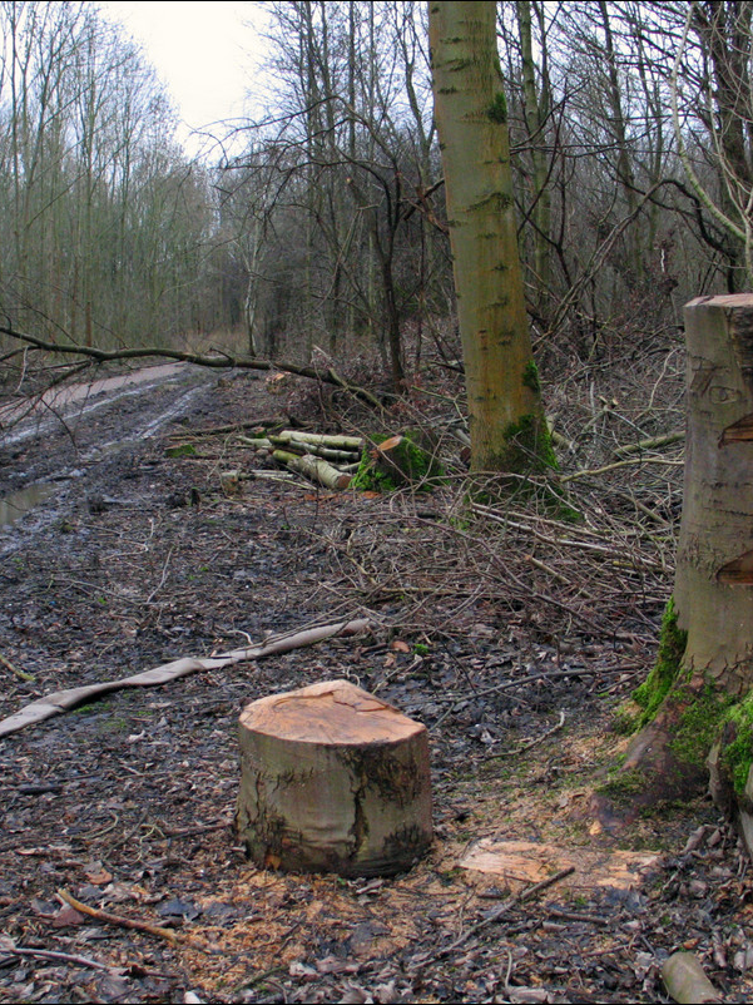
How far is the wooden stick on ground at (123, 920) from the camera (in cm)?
249.0
